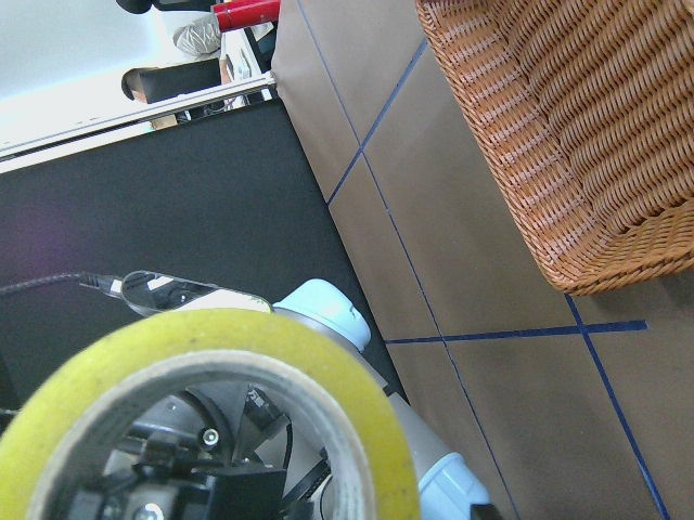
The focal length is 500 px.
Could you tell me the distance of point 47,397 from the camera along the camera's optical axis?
0.486 feet

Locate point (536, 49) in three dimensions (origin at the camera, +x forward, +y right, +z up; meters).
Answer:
(0.463, 0.174, 0.194)

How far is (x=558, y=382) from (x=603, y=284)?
27.6cm

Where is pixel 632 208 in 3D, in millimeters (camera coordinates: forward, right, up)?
(423, 240, 42)

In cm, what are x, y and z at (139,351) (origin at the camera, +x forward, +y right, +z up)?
(15.2, -6.3, -2.8)

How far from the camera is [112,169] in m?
1.274

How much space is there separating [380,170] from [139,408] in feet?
2.679

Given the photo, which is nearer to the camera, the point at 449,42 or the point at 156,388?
the point at 156,388

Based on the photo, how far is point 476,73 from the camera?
1.636 ft

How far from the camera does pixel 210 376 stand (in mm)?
155

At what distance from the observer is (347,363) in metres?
0.164

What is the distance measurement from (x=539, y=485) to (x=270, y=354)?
796 millimetres

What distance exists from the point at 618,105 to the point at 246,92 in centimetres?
111.7

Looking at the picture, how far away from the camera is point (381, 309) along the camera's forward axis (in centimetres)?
124.7

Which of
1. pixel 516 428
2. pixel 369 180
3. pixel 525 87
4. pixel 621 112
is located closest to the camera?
pixel 621 112

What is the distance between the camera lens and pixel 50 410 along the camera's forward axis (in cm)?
14.7

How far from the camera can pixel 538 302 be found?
0.620m

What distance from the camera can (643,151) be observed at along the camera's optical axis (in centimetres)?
39.6

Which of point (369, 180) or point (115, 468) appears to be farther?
point (369, 180)

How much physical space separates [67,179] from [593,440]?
125.9 centimetres

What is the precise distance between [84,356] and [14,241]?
1.280m

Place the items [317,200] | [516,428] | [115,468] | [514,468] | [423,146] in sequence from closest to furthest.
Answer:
[115,468], [423,146], [516,428], [514,468], [317,200]

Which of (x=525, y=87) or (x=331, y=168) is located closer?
(x=525, y=87)
